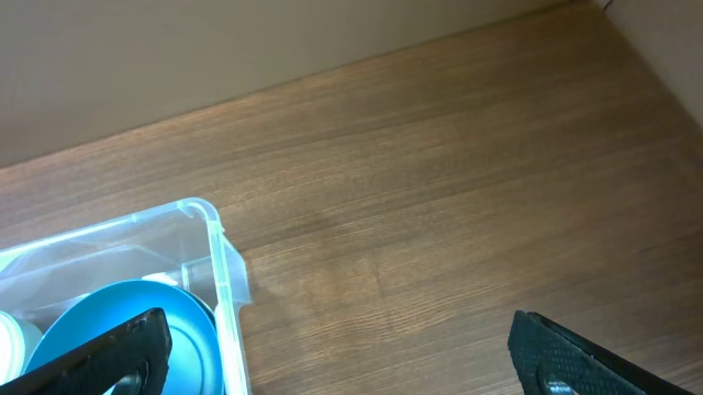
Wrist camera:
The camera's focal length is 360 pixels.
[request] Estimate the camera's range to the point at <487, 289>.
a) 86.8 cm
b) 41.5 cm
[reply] b)
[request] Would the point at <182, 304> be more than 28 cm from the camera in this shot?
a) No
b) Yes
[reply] b)
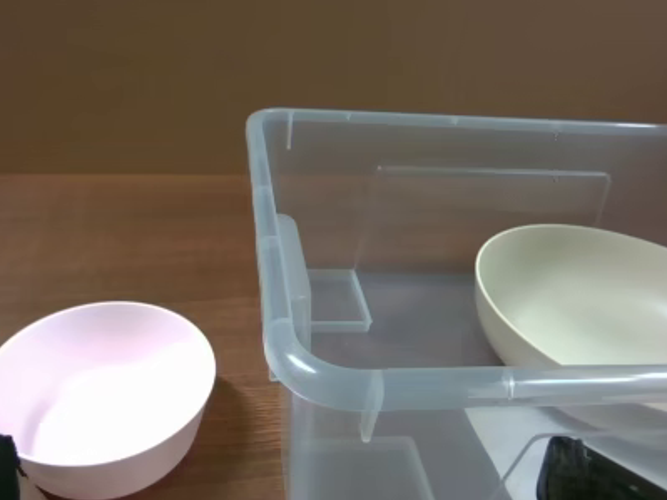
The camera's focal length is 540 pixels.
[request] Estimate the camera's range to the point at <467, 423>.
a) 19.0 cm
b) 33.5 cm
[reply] a)
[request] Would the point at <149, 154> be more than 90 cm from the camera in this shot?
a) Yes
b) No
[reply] b)
